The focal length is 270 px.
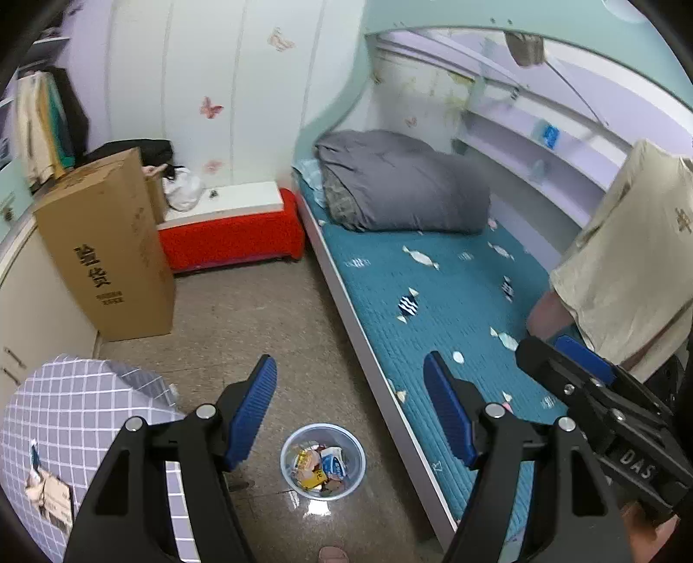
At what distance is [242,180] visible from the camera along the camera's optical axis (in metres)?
1.415

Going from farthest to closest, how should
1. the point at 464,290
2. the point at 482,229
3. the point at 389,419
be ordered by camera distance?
the point at 482,229 > the point at 464,290 > the point at 389,419

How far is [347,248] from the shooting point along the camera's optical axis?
105.6 centimetres

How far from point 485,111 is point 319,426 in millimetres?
2013

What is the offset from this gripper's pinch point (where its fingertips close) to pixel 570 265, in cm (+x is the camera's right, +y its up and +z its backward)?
(59.6, 9.8, -39.6)

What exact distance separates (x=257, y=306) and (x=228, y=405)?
51.65 inches

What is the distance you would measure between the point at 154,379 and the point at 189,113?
1301 mm

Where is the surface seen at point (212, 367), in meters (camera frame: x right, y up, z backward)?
(-0.602, -0.349, -1.041)

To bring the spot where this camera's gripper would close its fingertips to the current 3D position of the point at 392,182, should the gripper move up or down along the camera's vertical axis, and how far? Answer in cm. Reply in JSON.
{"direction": "up", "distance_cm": 48.5}

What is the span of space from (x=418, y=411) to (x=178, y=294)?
132.6 centimetres

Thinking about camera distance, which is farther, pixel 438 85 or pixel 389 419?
pixel 438 85

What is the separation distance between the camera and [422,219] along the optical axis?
3.793 ft

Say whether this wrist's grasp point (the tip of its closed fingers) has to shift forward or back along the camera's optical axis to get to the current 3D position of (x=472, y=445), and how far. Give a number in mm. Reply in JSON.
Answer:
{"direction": "back", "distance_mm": 68}

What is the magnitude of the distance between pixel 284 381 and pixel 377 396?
0.468 m

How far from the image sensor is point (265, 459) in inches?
32.23

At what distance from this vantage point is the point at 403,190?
106.5 centimetres

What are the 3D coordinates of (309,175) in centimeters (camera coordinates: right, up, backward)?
(-21.4, 62.5, -136.6)

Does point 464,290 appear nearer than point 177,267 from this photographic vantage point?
Yes

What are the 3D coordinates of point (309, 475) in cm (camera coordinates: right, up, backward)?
(-13.3, -63.1, -73.5)

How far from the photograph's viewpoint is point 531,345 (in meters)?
0.127

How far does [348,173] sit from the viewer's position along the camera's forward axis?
1084 mm

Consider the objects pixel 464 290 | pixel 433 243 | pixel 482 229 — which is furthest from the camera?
pixel 482 229

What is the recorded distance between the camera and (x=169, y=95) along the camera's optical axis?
0.854 metres

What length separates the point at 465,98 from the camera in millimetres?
1384

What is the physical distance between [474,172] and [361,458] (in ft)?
4.450

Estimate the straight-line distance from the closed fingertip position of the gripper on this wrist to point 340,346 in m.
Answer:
1.126
